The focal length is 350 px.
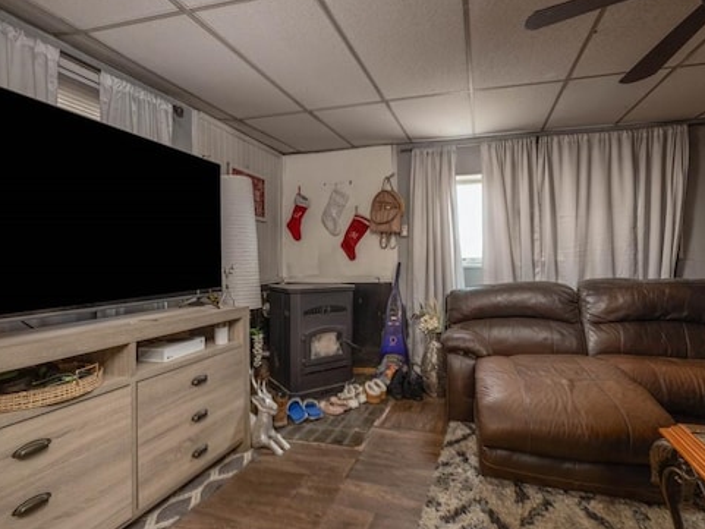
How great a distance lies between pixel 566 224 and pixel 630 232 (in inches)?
19.6

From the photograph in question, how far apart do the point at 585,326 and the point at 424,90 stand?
2073 millimetres

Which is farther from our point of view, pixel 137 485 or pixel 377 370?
pixel 377 370

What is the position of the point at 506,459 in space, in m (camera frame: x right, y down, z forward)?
(0.74, 0.92, 1.61)

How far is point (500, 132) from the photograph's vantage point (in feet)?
9.73

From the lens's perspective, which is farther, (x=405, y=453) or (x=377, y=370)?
(x=377, y=370)

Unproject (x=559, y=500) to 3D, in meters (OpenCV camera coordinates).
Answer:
(0.95, 1.07, 1.52)

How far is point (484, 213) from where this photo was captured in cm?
308

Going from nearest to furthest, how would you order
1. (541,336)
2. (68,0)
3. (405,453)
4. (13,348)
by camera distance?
(13,348)
(68,0)
(405,453)
(541,336)

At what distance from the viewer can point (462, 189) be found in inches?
130

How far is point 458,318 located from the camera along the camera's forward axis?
107 inches

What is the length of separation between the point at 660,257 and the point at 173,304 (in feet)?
12.0

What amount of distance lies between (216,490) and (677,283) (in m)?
3.26

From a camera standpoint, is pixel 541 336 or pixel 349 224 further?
pixel 349 224

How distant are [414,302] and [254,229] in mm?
1600

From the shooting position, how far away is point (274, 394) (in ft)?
9.49

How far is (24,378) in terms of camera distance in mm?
1409

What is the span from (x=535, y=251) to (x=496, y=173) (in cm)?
78

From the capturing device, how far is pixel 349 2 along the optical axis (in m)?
1.47

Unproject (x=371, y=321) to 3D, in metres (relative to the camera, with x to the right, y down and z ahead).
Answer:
(0.21, 0.55, 3.41)

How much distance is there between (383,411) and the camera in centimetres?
266

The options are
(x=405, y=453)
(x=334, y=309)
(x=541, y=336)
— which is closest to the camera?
(x=405, y=453)

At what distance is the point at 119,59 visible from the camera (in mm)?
2000
